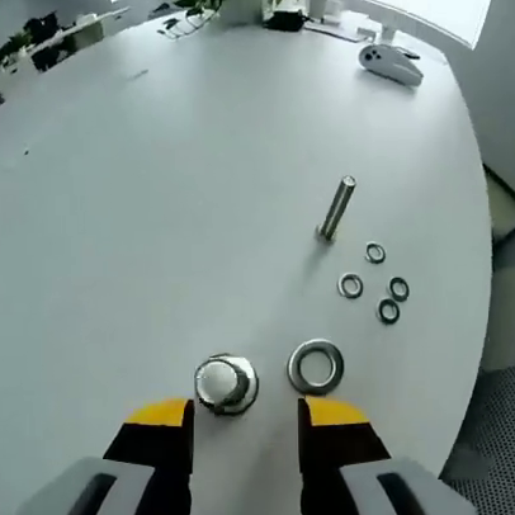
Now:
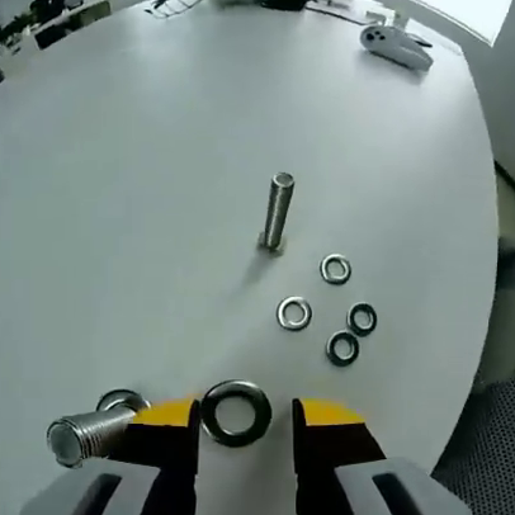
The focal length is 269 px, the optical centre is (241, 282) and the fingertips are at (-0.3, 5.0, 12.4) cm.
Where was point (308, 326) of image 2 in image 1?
[361, 295]
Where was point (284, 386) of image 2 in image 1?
[351, 341]
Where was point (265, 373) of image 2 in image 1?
[335, 332]
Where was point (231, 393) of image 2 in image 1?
[311, 351]
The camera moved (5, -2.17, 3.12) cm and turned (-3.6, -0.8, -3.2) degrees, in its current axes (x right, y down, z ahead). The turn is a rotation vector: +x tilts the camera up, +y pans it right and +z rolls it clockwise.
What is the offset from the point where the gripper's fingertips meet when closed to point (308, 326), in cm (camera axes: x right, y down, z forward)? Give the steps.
In image 1: (361, 295)
Lens distortion: too large to triangulate
Depth ≈ 14.5 cm
Right of the camera ≈ 3.8 cm
Down from the camera ≈ 2.5 cm
From the fingertips = (right, down, depth) - fingertips = (3.8, 2.5, 14.5) - (-0.3, 5.0, 12.4) = (4.1, -2.5, 2.1) cm
Between the fingers? no
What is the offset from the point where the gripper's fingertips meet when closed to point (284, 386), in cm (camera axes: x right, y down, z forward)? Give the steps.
In image 1: (351, 341)
Lens distortion: too large to triangulate
Depth ≈ 13.5 cm
Right of the camera ≈ 2.3 cm
Down from the camera ≈ 5.5 cm
From the fingertips = (right, down, depth) - fingertips = (2.3, 5.5, 13.5) - (-0.3, 5.0, 12.4) = (2.6, 0.5, 1.1) cm
Between the fingers? maybe
